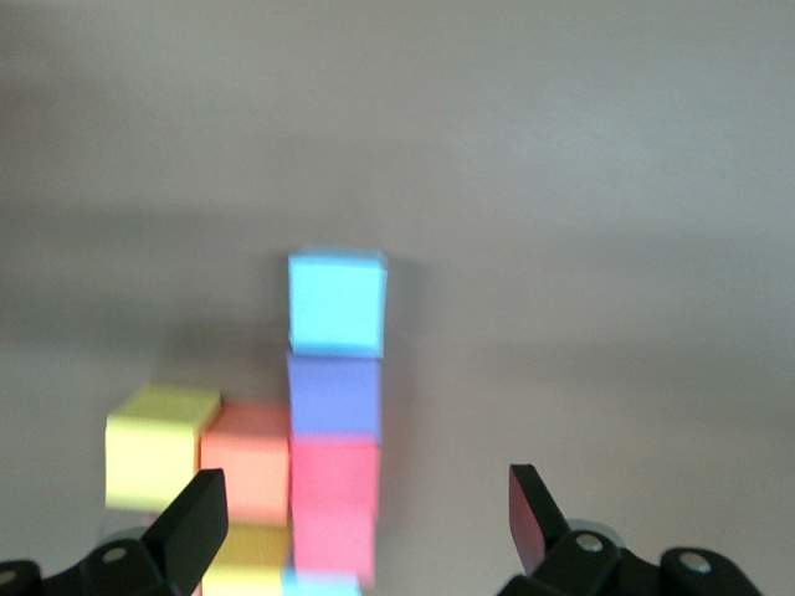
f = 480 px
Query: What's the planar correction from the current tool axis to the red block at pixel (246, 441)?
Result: 9.7 cm to the left, 6.1 cm down
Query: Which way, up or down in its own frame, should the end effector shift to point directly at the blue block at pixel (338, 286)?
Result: up
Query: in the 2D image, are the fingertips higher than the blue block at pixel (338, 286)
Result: nope
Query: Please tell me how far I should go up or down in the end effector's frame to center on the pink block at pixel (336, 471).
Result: 8.2 cm down
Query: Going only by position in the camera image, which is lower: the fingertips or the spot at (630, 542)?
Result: the spot at (630, 542)
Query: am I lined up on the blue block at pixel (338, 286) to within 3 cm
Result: nope
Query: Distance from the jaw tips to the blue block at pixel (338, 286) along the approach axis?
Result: approximately 14.9 cm
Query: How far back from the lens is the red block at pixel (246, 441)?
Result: approximately 34.0 cm
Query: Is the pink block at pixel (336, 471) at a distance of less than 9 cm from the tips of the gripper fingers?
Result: nope
